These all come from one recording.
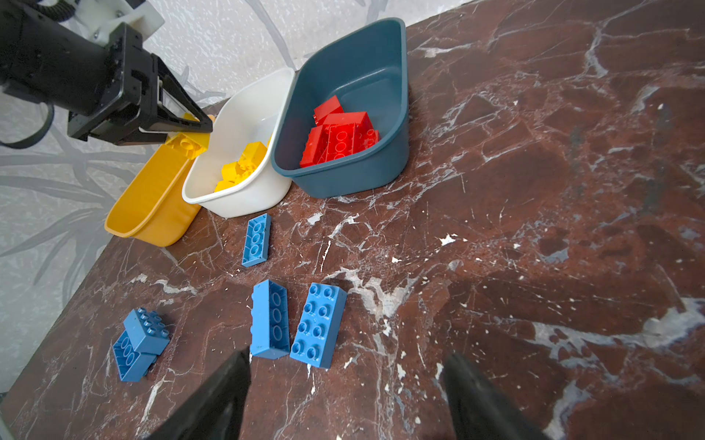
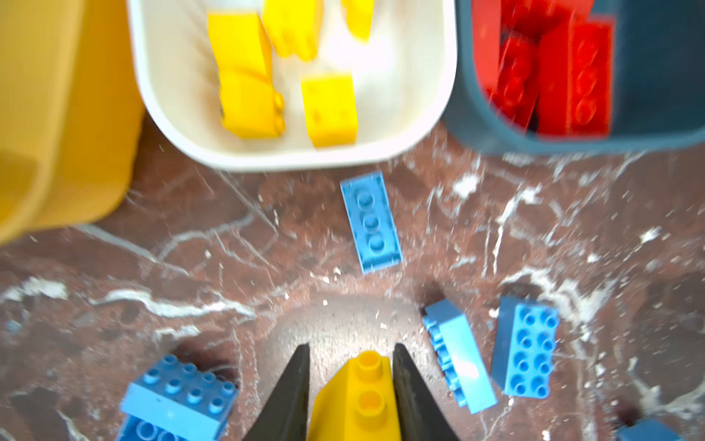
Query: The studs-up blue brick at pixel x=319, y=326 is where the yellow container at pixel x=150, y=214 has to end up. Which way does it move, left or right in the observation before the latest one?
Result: Right
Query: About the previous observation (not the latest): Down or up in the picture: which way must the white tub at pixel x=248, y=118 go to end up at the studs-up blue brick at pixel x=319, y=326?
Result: Down
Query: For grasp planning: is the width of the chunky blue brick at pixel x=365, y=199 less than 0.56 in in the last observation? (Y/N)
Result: N
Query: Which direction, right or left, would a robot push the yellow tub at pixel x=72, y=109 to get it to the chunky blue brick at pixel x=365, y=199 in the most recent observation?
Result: Right
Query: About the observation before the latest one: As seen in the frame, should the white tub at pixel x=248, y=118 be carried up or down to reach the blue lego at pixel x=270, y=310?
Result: Down
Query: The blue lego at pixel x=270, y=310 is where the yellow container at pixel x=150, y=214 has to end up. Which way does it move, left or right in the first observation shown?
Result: Right
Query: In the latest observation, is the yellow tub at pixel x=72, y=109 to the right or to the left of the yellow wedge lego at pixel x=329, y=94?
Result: Left
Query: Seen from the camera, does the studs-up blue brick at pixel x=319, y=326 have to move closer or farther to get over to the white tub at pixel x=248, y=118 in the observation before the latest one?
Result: Farther
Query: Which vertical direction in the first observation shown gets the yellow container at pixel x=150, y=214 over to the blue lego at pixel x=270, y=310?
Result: Down
